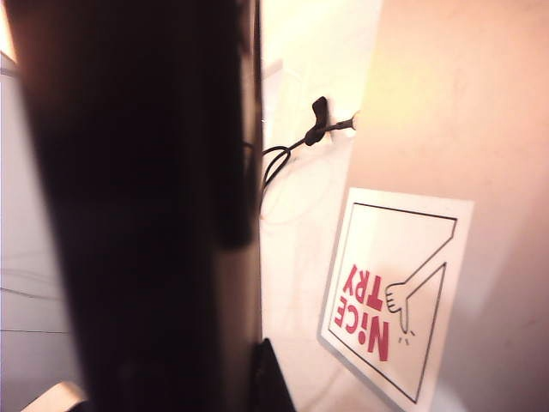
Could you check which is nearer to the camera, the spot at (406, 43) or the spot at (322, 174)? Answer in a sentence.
That's the spot at (406, 43).
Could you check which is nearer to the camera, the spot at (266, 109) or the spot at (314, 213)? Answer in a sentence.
That's the spot at (314, 213).
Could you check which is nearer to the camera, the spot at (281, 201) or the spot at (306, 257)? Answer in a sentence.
That's the spot at (306, 257).
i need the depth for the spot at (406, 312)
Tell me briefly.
Depth: 17.9 centimetres.
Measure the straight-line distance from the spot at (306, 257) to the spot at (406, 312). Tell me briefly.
Just about 15.2 centimetres.
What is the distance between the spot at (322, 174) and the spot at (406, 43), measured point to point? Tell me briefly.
Approximately 13.3 centimetres.
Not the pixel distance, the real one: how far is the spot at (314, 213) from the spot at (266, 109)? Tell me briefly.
22.6 centimetres
